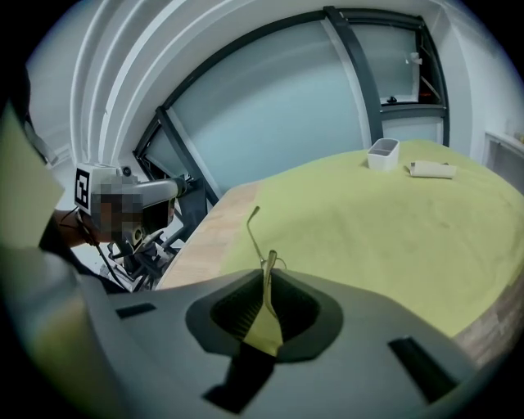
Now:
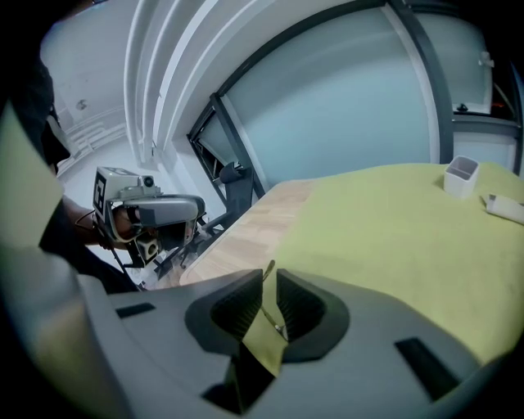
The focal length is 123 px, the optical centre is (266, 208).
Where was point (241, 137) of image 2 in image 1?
[188, 148]
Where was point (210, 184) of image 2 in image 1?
hidden
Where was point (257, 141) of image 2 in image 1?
[205, 151]
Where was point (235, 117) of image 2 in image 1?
[181, 129]
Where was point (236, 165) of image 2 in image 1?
[186, 178]
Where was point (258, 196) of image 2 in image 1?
[212, 204]
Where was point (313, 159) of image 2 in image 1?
[260, 162]
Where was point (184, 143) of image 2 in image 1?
[131, 161]
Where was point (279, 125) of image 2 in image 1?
[225, 134]
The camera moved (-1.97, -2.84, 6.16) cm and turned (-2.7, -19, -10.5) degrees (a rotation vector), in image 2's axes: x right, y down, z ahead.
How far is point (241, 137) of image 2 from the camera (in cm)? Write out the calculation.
In image 1: (188, 148)
Lens distortion: too large to triangulate
Depth by eye ≈ 116.8 cm
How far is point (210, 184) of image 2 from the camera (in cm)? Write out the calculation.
In image 1: hidden, so can't triangulate
Depth by eye ≈ 178.5 cm
